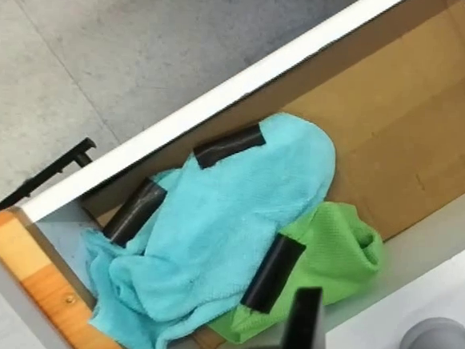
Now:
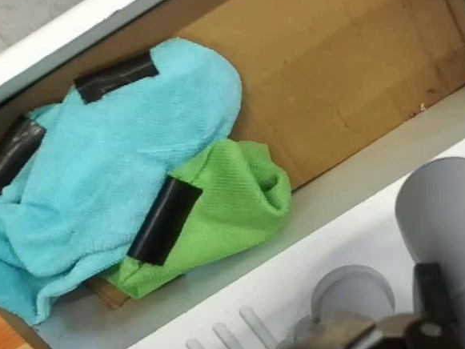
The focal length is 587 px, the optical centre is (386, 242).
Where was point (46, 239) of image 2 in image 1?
[168, 288]
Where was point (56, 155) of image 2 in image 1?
[175, 214]
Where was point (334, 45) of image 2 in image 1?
[417, 118]
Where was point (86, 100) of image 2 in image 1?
[202, 166]
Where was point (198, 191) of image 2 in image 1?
[302, 247]
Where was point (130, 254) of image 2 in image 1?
[243, 302]
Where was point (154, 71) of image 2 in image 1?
[262, 141]
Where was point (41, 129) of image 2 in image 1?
[162, 190]
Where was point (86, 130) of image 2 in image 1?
[201, 192]
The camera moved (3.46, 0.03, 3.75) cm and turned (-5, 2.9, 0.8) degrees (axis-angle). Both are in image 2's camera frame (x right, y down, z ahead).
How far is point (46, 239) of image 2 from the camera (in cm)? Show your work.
Match in image 1: (168, 288)
Lens distortion: small
Without the rotation = (168, 288) rotated by (5, -2.9, -0.8) degrees = (135, 240)
Shift in x = 135 - 46 = 89 px
Pixels from centre = 135 - 386 = -251 px
Depth = (focal length · move right - pixels from centre · move ahead) / shift = (587 · 3.46 - (-251) · 3.75) / 89 = (2031.02 - (-941.25)) / 89 = 2972.27 / 89 = 33.4 cm
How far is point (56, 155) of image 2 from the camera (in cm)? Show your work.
Match in image 1: (175, 214)
Lens distortion: small
Without the rotation = (175, 214) rotated by (5, -2.9, -0.8) degrees = (138, 164)
Shift in x = 138 - 56 = 82 px
Pixels from centre = 138 - 386 = -248 px
Depth = (focal length · move right - pixels from centre · move ahead) / shift = (587 · 3.46 - (-248) · 3.75) / 82 = (2031.02 - (-930)) / 82 = 2961.02 / 82 = 36.1 cm
